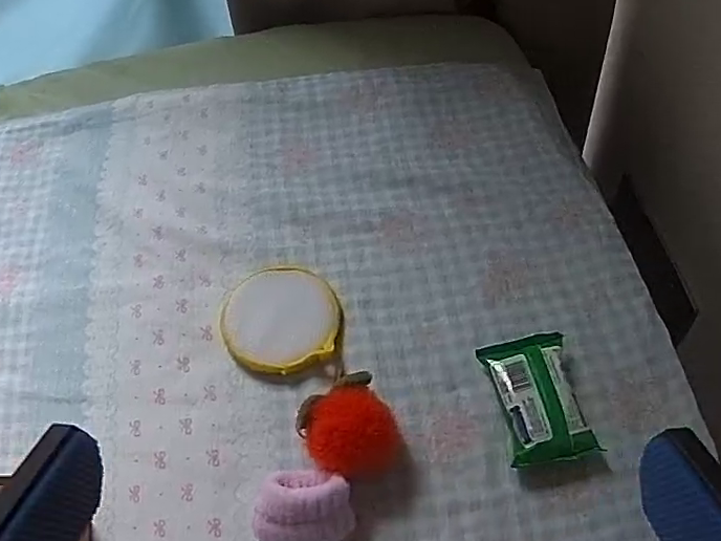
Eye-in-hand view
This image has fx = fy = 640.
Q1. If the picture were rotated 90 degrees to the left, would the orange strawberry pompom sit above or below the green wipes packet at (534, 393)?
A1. below

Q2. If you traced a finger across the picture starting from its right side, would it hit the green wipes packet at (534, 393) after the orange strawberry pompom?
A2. no

